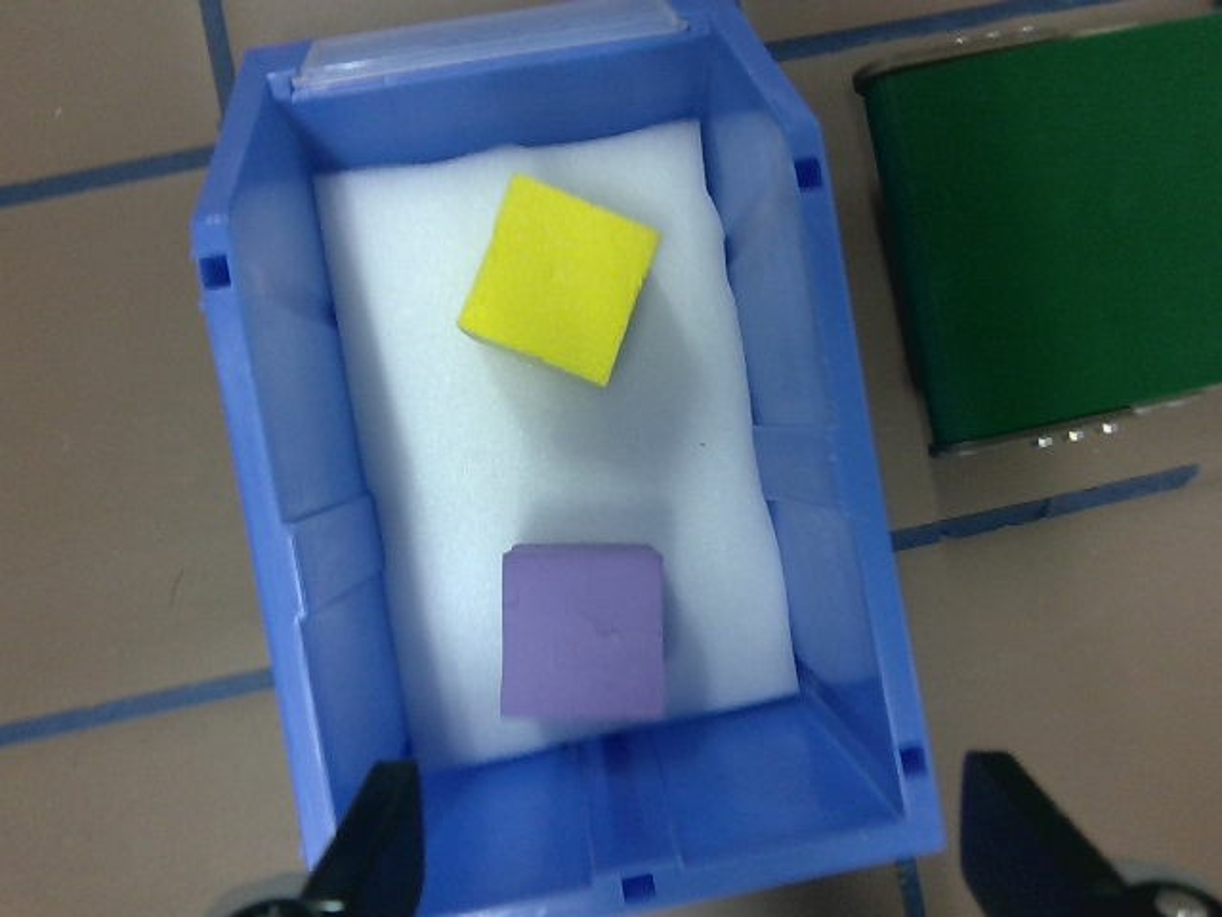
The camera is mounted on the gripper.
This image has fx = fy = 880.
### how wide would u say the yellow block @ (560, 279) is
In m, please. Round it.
Approximately 0.06 meters.

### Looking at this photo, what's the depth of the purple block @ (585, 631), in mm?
Approximately 332 millimeters.

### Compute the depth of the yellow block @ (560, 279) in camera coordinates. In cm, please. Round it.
Approximately 33 centimeters.

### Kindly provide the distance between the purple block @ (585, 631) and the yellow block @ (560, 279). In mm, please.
Approximately 133 millimeters.

